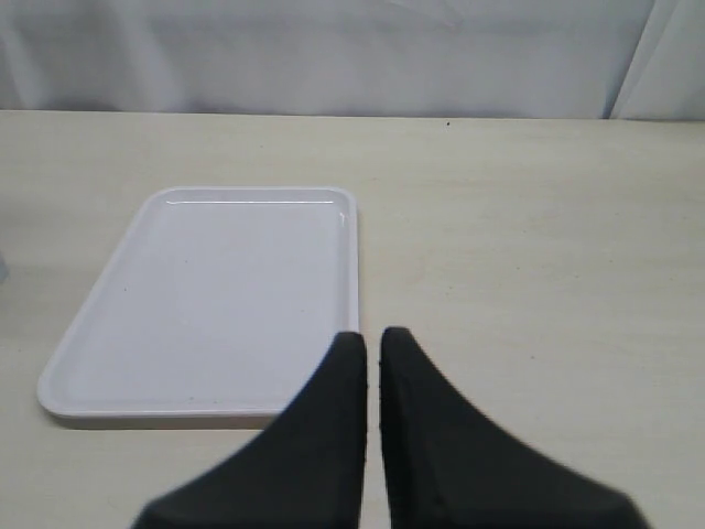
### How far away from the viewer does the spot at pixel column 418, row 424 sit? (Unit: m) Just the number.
0.076

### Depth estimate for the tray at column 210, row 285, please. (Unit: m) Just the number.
0.437

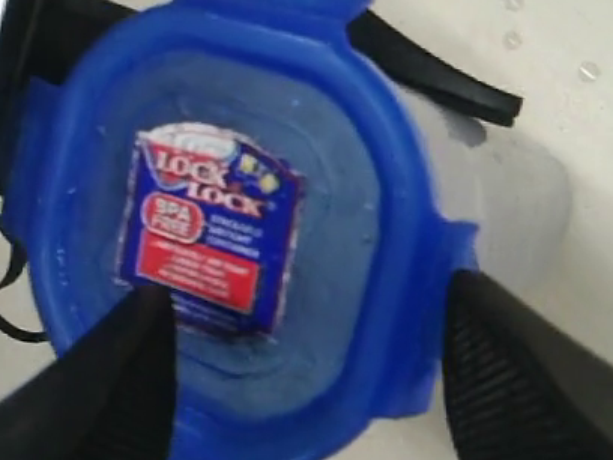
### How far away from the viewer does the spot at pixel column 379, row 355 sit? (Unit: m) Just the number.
0.122

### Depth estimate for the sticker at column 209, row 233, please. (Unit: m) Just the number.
0.134

